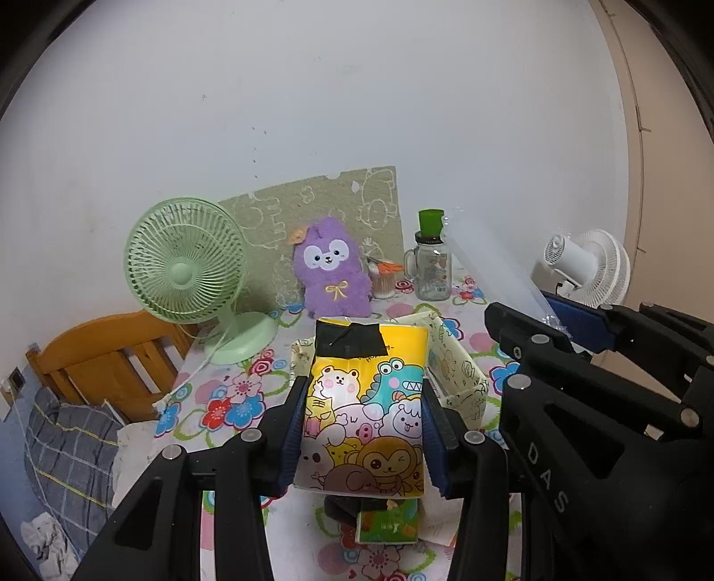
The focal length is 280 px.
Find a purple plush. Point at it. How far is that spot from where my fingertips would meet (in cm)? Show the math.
Where the fingertips would meet: pixel (359, 384), depth ≈ 13.1 cm
Purple plush: pixel (325, 263), depth ≈ 52.8 cm
Ahead = object depth - fingertip depth = 52.8 - 13.1 = 39.7 cm
Right of the fingertips ≈ -6.6 cm
Down from the fingertips ≈ -13.0 cm
Distance = sqrt(ahead^2 + right^2 + down^2) = sqrt(39.7^2 + (-6.6)^2 + (-13.0)^2) = 42.3 cm
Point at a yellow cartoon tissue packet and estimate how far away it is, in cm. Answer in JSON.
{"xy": [360, 446], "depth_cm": 9.0}
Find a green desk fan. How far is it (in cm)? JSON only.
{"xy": [187, 250], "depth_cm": 34.2}
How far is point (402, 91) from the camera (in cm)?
46.3
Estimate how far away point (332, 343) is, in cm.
11.3
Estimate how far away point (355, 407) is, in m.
0.10
